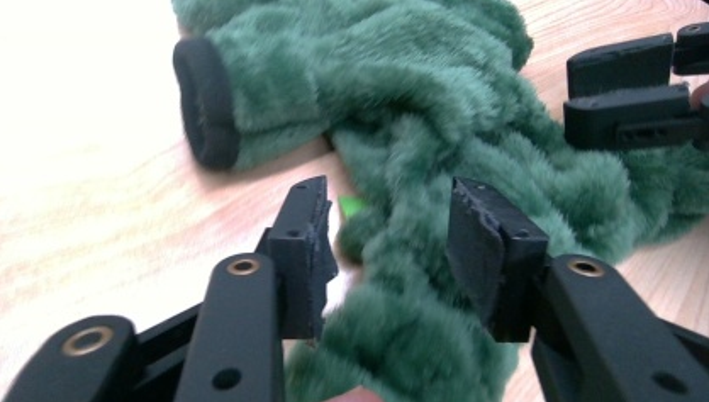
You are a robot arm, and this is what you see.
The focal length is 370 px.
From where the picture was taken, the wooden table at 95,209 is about 12.3 centimeters away.
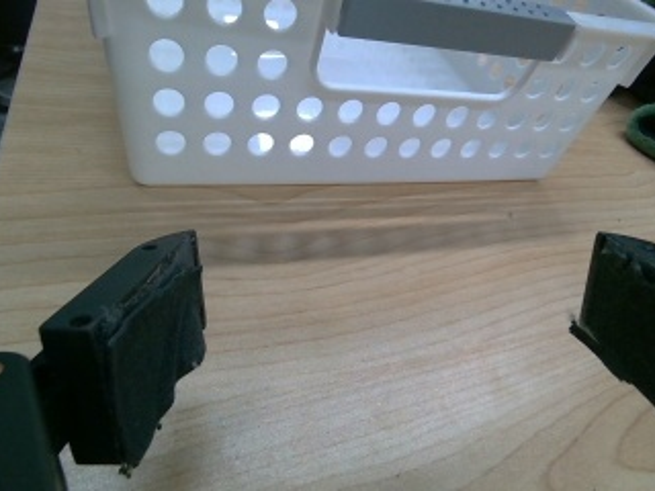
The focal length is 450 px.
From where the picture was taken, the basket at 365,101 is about 15.4 centimeters away.
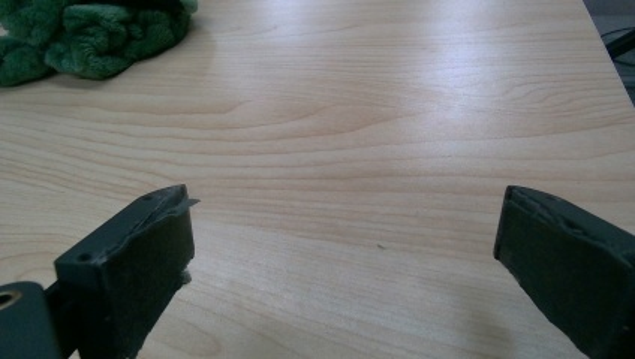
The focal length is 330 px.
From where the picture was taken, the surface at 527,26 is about 21.0 centimeters away.
